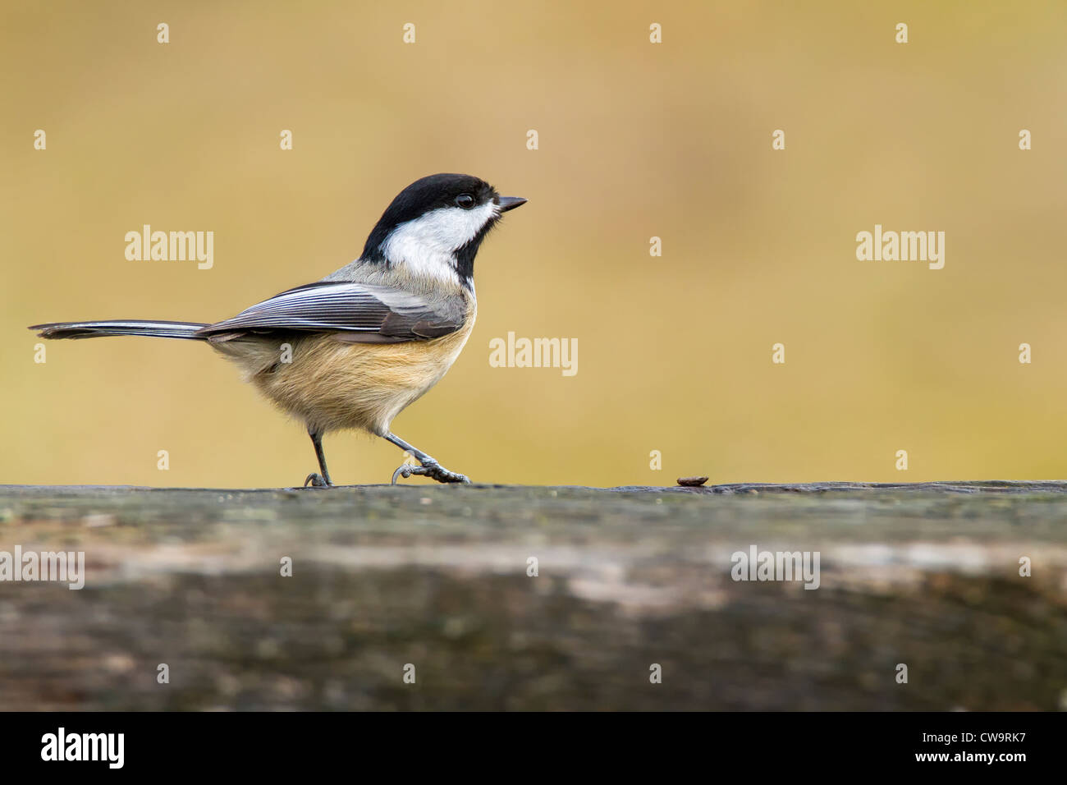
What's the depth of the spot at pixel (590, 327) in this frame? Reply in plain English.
Roughly 58.8 cm from the viewpoint.
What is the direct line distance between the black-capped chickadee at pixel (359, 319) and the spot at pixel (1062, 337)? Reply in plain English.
Straight line: 28.3 cm.
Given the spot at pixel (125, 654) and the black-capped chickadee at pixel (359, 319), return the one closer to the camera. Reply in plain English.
The spot at pixel (125, 654), by the look of it.
